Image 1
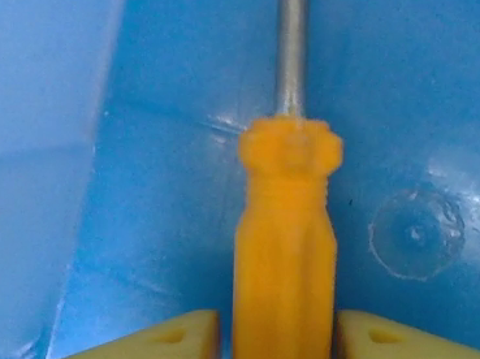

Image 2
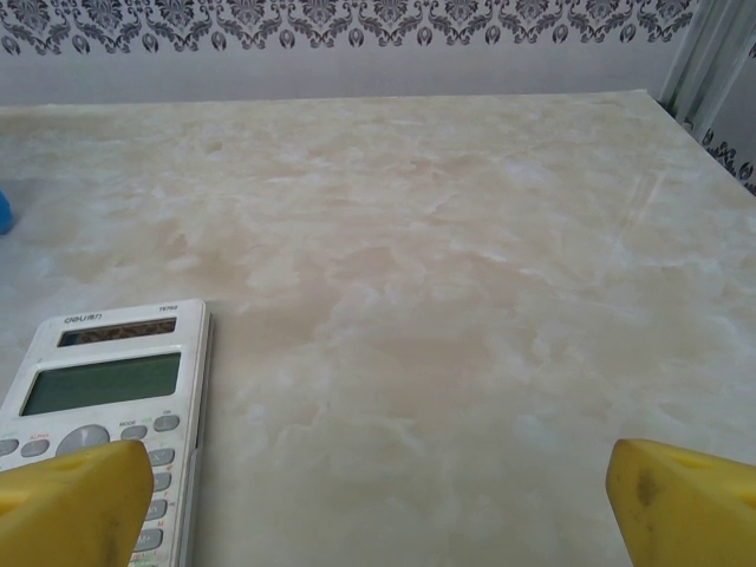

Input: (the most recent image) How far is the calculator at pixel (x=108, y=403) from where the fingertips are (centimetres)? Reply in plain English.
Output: Roughly 14.1 cm.
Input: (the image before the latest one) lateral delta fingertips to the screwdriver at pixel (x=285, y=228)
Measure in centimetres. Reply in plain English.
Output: About 0.1 cm right.
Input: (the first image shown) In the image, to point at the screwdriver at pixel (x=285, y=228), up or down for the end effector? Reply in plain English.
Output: Up in the wrist-cam view.
